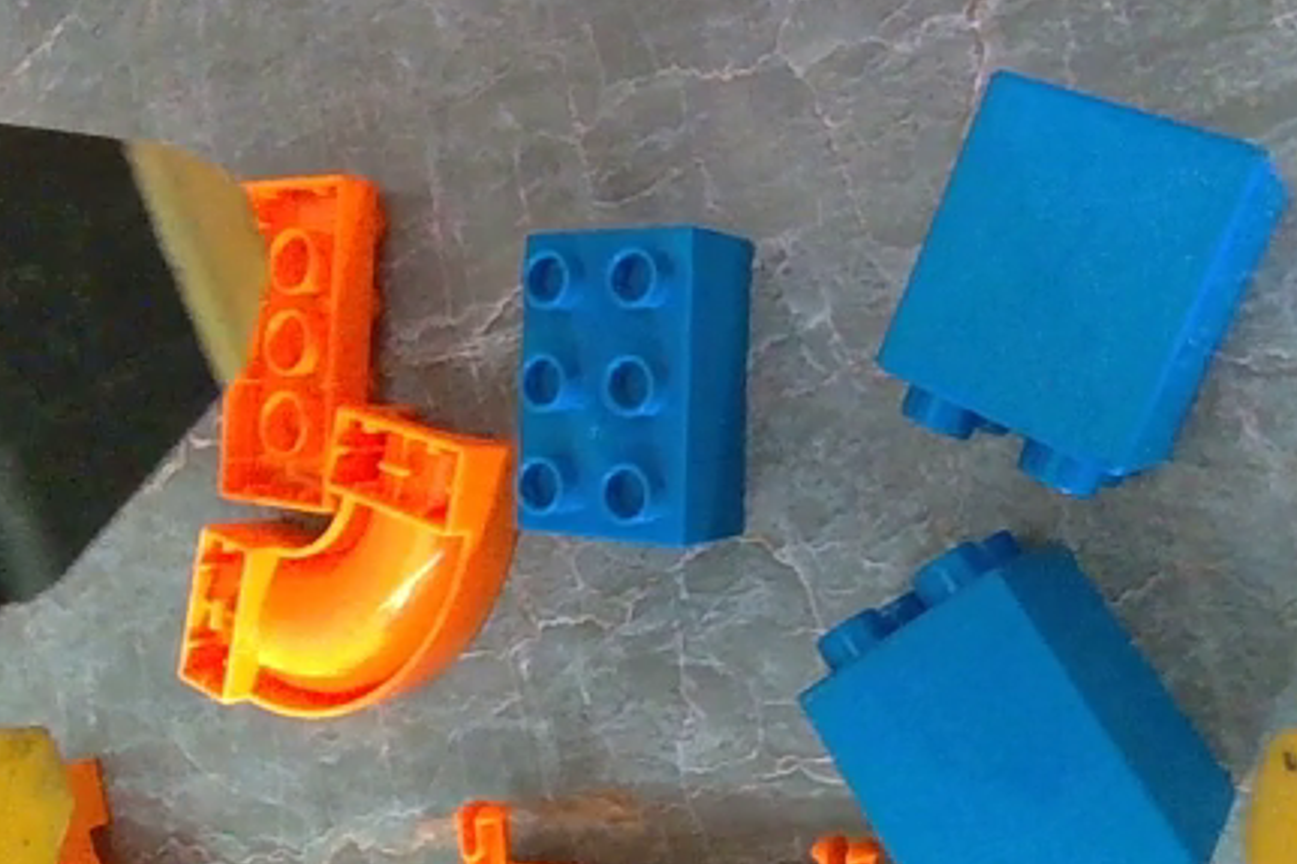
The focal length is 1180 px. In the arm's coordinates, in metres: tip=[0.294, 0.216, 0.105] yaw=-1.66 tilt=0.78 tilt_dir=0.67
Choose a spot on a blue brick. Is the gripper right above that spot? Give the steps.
Blue brick: at (1021, 754)
Where the gripper would land: (924, 671)
Offset right in the image ≈ 0.012 m
Offset up in the image ≈ -0.009 m
Image right, in the arm's axes = (cos(yaw), sin(yaw)) = (cos(-1.66), sin(-1.66)) = (-0.089, -0.996)
Image up, in the arm's axes = (-sin(yaw), cos(yaw)) = (0.996, -0.089)
Move = offset right * image right + offset up * image up = 0.012 * (-0.089, -0.996) + (-0.009) * (0.996, -0.089) = (-0.010, -0.011) m
New position = tip + move = (0.294, 0.216) + (-0.010, -0.011) = (0.284, 0.205) m
Distance to move = sqrt((-0.010)^2 + (-0.011)^2) = 0.015 m
Lined up (within 0.02 m)? 0.015 < 0.02, so yes
